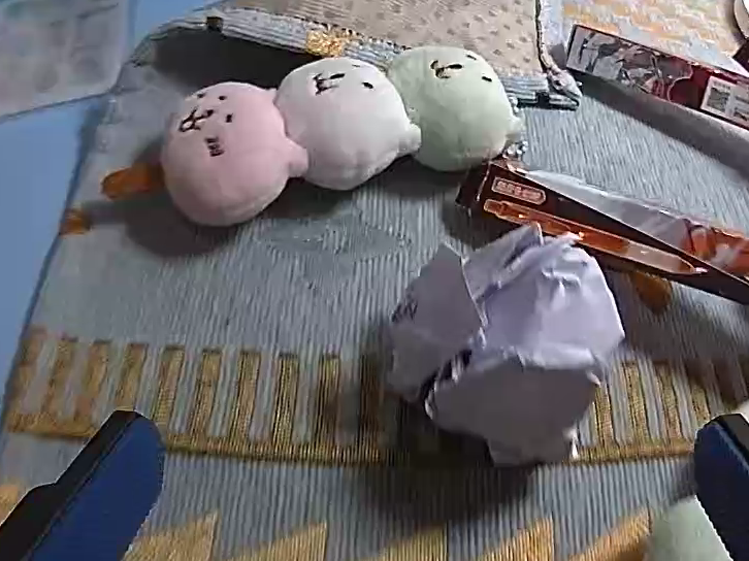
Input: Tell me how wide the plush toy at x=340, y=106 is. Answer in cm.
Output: Looks like 3.3 cm.
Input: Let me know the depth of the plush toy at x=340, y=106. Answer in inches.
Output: It's 7.0 in away.
